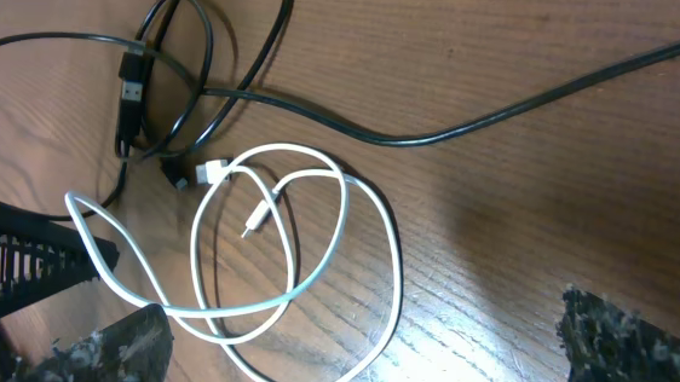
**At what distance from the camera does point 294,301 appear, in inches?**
Somewhere near 7.8 in.

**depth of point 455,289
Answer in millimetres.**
Maybe 154 mm.

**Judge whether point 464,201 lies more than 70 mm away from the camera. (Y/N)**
Y

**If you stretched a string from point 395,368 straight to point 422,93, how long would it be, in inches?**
It's about 4.7 in.

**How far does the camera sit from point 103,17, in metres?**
Maybe 0.374 m.

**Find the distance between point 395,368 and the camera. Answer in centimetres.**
16.4 cm or so.

